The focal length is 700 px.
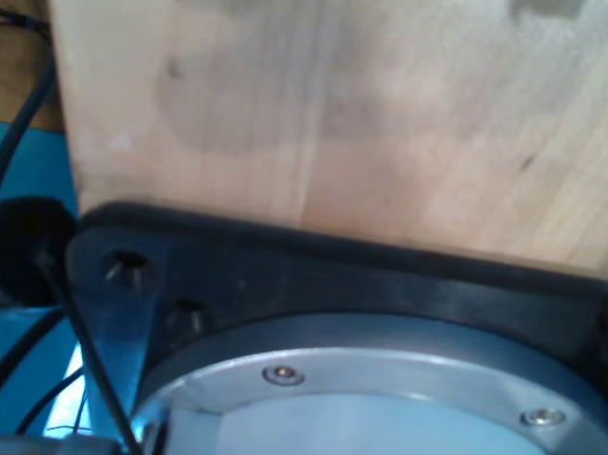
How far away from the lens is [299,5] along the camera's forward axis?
0.336ft

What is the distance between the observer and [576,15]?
0.101 m

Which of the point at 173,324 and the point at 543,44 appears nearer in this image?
the point at 543,44

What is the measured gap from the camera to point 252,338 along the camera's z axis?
0.487ft

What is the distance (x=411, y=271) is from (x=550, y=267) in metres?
0.028

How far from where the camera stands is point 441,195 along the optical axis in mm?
128

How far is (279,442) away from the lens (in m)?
0.149

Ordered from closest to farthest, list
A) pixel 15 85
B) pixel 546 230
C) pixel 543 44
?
1. pixel 543 44
2. pixel 546 230
3. pixel 15 85

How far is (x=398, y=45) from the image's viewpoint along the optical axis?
0.348 ft

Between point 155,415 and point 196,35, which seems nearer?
point 196,35

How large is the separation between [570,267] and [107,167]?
90 millimetres

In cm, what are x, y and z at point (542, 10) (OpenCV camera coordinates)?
(3.4, -3.1, 10.1)

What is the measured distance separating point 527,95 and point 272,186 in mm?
46

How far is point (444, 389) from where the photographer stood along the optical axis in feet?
0.478

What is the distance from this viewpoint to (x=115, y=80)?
4.52 inches

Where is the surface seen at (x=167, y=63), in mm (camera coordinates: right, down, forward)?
(-22, -26, 112)

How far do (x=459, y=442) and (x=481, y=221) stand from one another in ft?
0.157

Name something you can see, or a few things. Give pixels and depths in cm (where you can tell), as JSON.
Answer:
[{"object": "black plate", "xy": [376, 274], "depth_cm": 13.6}, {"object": "grey metal ring", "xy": [410, 384]}, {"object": "pale wooden board", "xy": [352, 89], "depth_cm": 11.2}]
